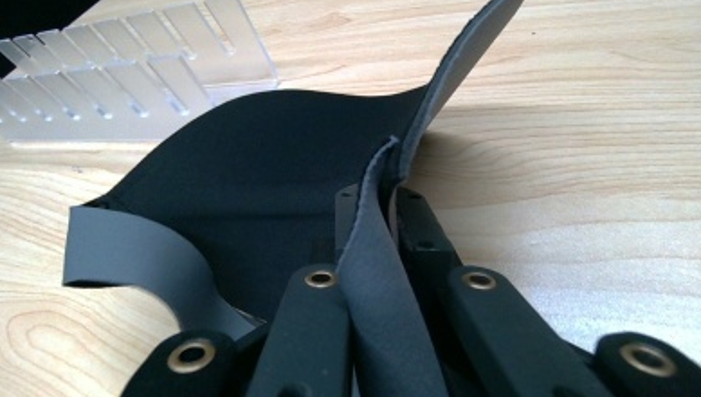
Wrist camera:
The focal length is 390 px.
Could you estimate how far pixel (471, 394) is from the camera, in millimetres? approximately 63 millimetres
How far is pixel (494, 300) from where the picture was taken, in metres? approximately 0.069 metres
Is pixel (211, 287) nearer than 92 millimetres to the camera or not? no
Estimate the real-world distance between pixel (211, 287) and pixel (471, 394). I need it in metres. approximately 0.151 metres
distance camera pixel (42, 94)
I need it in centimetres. approximately 28.9 centimetres
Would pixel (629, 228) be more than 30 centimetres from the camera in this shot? no
